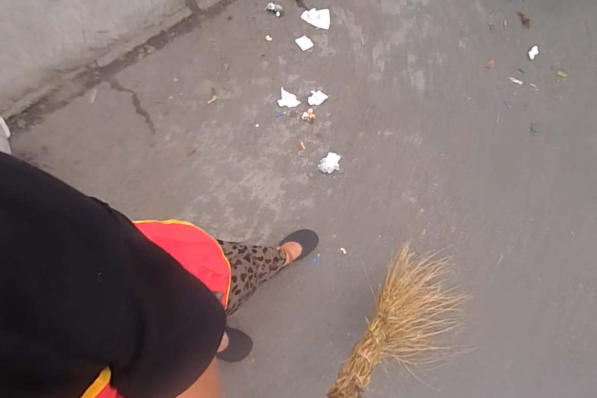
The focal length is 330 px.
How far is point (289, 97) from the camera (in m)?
1.429
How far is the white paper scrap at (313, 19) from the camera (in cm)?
157.1
